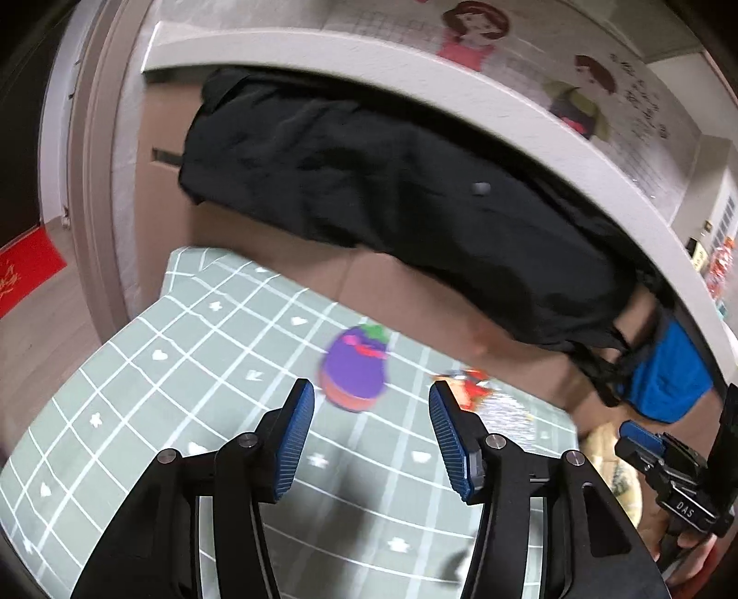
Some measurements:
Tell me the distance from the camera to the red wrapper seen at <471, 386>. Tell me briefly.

Roughly 13.5in.

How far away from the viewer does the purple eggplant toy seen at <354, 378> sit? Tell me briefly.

Somewhere near 10.6in.

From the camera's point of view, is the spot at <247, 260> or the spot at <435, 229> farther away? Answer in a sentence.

The farther one is the spot at <247, 260>.

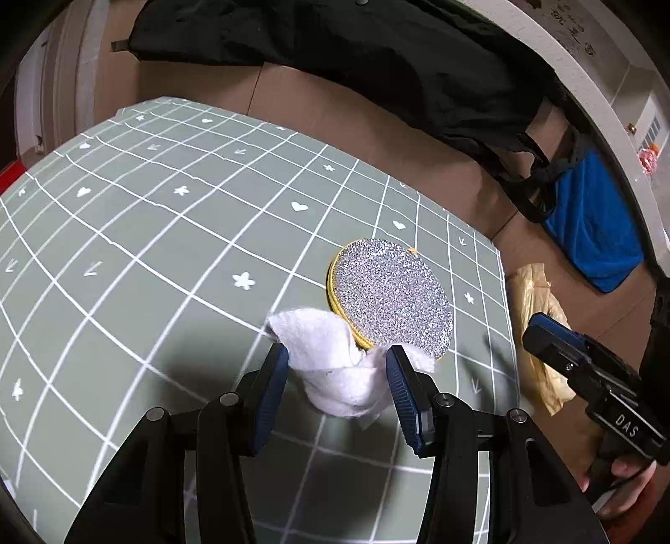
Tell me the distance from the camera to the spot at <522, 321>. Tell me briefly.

Roughly 10.4in.

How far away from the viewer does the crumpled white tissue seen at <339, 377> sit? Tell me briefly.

Somewhere near 4.7in.

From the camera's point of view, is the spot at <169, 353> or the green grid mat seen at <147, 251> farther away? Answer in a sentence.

The farther one is the green grid mat seen at <147, 251>.

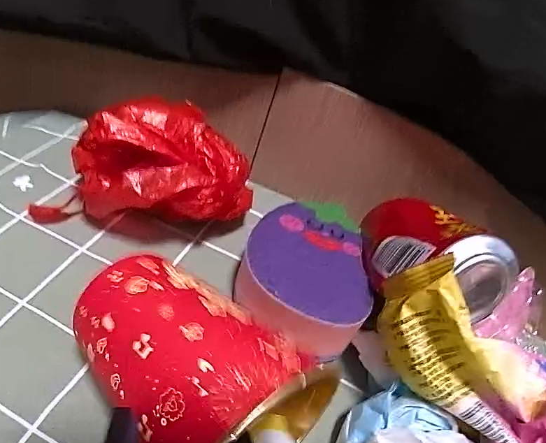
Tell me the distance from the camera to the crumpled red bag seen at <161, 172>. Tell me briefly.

Roughly 8.3in.

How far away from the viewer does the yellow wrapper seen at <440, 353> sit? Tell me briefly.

Somewhere near 6.3in.

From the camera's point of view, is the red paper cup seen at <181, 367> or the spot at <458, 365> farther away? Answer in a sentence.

The farther one is the spot at <458, 365>.

